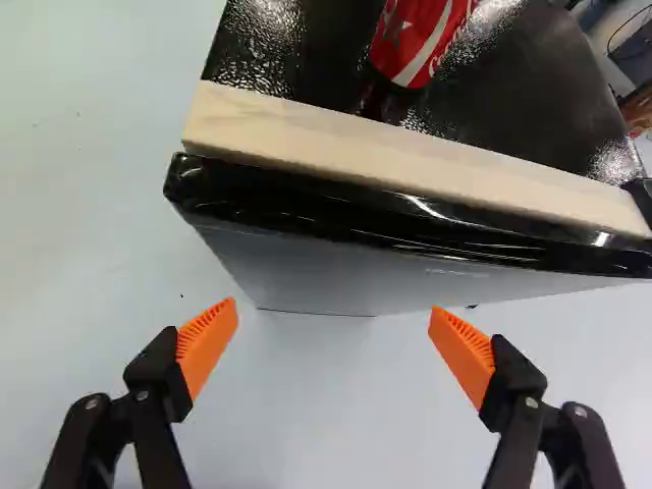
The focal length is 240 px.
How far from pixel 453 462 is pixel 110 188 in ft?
5.23

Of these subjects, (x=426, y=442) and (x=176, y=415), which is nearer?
(x=176, y=415)

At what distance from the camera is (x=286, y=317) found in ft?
2.89

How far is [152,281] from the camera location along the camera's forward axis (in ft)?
2.56

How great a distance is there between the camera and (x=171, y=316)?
767 mm

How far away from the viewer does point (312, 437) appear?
817mm

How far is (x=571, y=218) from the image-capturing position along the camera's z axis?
0.711ft

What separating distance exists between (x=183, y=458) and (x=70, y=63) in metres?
1.55

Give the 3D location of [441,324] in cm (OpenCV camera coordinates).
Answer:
(7.2, 4.6, 16.6)

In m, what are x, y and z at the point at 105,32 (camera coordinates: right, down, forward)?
(-1.027, -1.004, 1.024)

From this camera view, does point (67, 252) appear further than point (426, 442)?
No

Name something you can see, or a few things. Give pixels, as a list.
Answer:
- red drink can [420,36]
- pale wooden strip [408,158]

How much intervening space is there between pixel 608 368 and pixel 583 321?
0.853ft

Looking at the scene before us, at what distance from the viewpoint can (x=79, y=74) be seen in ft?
3.06

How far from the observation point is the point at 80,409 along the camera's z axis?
0.10m

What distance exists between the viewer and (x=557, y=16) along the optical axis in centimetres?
35.9

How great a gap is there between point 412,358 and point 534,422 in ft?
3.21

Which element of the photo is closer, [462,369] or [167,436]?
[167,436]
